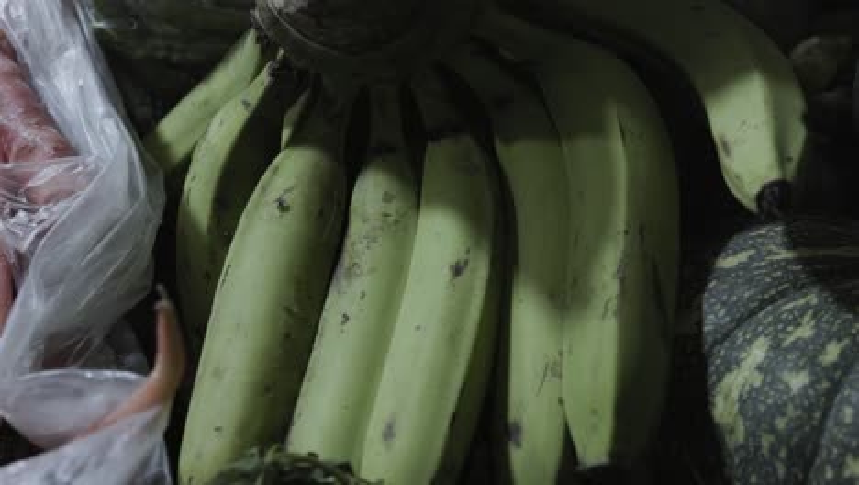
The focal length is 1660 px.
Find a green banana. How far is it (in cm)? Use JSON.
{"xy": [610, 239], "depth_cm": 69.5}
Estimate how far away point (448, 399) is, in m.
0.680
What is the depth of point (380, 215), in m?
0.753
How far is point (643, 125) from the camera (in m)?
0.730
